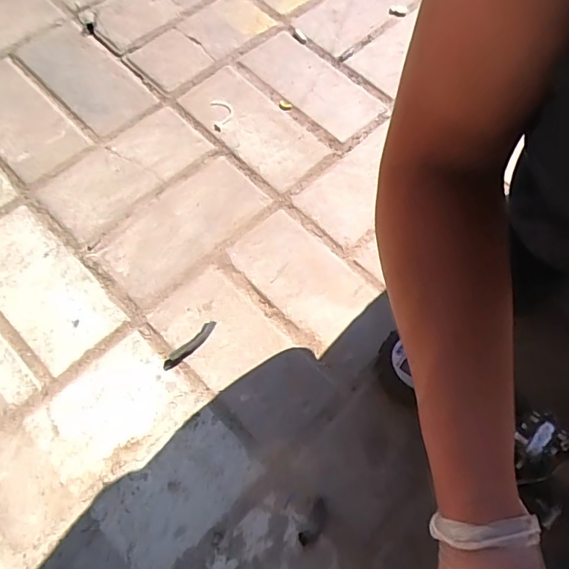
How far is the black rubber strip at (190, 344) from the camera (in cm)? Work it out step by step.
Opposite edges: (163, 368), (216, 323)
Actual span ≈ 6.7 cm
Span in pixels = √((216 - 163)² + (368 - 323)²) = 70 px
Focal length ≈ 460 px
Depth = focal length × actual span / span in pixels = 460 × 6.7 / 70 = 44.0 cm
